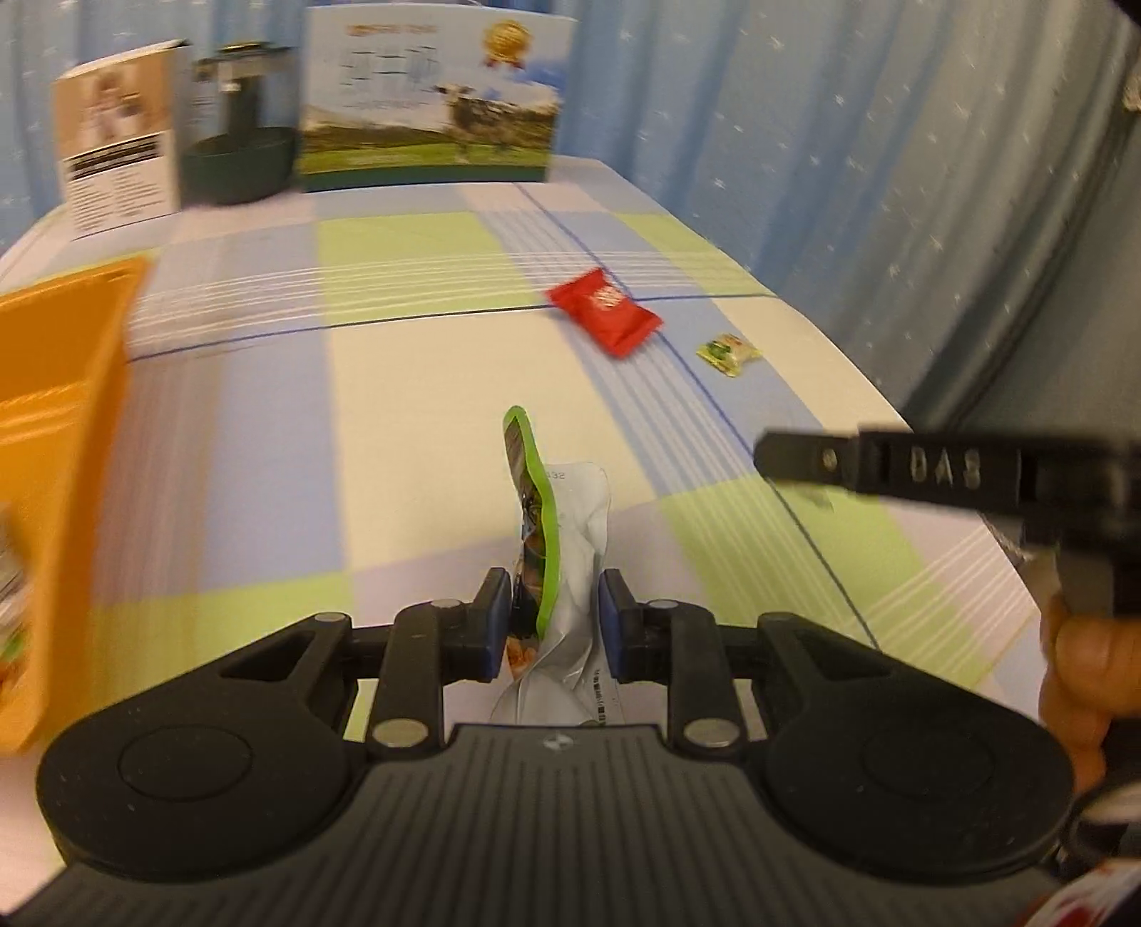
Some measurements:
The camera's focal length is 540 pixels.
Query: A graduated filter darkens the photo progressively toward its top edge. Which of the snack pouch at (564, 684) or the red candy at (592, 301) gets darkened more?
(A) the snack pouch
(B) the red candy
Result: (B)
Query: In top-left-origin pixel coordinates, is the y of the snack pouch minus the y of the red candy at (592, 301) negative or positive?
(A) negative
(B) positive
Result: (B)
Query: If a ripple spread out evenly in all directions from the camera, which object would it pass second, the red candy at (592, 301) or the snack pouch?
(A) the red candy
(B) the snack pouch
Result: (A)
